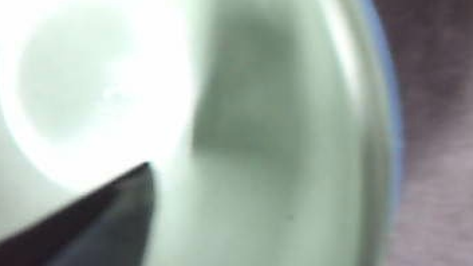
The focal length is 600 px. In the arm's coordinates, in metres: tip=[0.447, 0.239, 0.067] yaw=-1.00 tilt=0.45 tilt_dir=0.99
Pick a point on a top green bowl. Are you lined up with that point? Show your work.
Top green bowl: at (87, 75)
Going straight down, the gripper lands at: (331, 204)
Offset right in the picture ~ -0.068 m
Offset up in the picture ~ 0.026 m
Picture right, in the arm's axes = (cos(yaw), sin(yaw)) = (cos(-1.00), sin(-1.00)) = (0.540, -0.841)
Picture up, in the arm's axes = (-sin(yaw), cos(yaw)) = (0.841, 0.540)
Move = offset right * picture right + offset up * picture up = -0.068 * (0.540, -0.841) + 0.026 * (0.841, 0.540) = (-0.015, 0.071) m
Goal = tip + move = (0.447, 0.239) + (-0.015, 0.071) = (0.432, 0.310) m
Distance to move = sqrt((-0.015)**2 + 0.071**2) = 0.073 m
Lined up (within 0.02 m)? 0.073 >= 0.02, so no
